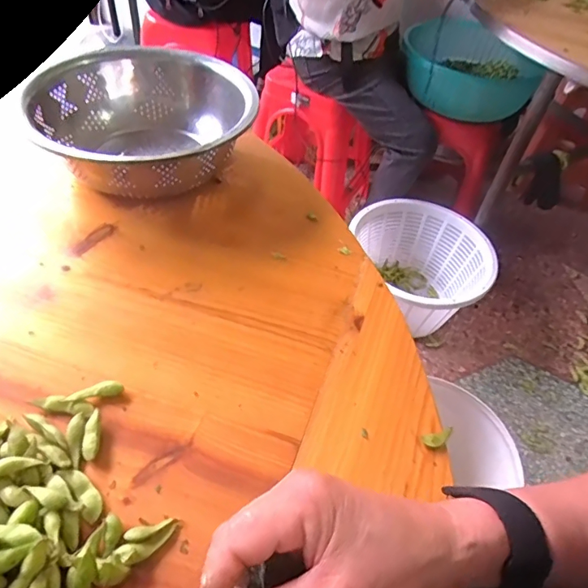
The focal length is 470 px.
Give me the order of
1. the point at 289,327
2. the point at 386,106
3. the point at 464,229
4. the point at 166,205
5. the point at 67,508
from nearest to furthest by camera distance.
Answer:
the point at 67,508 < the point at 289,327 < the point at 166,205 < the point at 386,106 < the point at 464,229

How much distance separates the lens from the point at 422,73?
49.49 inches

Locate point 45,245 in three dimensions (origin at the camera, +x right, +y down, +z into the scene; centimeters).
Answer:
(-23.5, -4.6, 44.3)

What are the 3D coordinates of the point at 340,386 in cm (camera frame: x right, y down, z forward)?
(3.7, 7.3, 37.1)

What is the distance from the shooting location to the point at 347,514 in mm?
218

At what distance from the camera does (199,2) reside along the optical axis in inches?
56.65

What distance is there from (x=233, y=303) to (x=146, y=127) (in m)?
0.302

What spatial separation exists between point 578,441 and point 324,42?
4.001ft

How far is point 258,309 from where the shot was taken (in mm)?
417

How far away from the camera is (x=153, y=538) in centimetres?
28.8

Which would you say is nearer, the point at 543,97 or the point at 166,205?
the point at 166,205

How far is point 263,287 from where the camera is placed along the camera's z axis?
43.5cm

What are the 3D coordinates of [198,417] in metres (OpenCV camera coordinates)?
(-0.070, 0.090, 0.343)

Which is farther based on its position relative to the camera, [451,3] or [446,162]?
[446,162]

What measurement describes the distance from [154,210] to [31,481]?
28.8cm

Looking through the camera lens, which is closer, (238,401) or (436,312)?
(238,401)

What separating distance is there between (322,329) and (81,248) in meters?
0.240

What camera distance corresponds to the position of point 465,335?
4.596 feet

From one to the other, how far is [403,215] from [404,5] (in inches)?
21.41

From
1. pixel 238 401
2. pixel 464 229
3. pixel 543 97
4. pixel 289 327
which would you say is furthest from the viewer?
pixel 464 229

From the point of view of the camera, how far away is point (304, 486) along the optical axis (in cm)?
22.3

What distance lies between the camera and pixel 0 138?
528 mm

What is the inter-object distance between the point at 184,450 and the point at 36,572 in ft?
0.344
